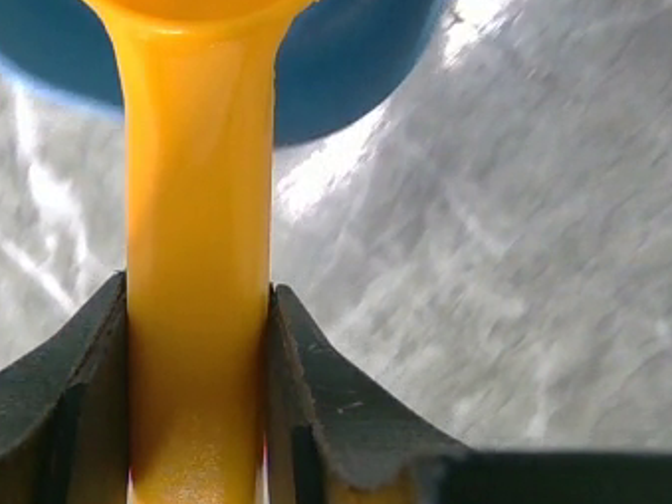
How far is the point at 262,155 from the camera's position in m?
0.117

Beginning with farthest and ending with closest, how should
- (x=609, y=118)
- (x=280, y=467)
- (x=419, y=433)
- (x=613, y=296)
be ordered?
(x=613, y=296)
(x=609, y=118)
(x=280, y=467)
(x=419, y=433)

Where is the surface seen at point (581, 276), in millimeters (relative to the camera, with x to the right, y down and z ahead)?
(68, 7, 227)

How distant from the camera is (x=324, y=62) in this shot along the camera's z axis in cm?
16.8

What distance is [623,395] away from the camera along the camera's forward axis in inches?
9.92

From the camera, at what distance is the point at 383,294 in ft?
0.771

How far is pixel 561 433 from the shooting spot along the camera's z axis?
26.4 centimetres

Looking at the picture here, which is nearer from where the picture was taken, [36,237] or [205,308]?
[205,308]

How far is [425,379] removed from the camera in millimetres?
254

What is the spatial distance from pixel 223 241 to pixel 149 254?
0.011m

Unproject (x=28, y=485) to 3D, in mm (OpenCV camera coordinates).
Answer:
(-26, 20, 64)

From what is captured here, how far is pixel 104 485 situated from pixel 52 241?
5.81 inches

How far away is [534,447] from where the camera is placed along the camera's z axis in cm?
26.8

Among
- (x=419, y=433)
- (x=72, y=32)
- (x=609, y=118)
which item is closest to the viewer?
(x=419, y=433)

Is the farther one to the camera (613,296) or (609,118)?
(613,296)

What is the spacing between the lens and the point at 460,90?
196mm

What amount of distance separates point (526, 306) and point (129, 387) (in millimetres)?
142

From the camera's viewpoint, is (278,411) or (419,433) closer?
(419,433)

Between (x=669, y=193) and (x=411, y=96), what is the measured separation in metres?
0.071

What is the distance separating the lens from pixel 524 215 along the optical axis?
21.6 centimetres

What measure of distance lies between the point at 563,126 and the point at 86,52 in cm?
11.7

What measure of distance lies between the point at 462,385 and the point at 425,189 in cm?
7.4

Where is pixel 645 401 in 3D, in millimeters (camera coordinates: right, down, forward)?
(93, 45, 253)
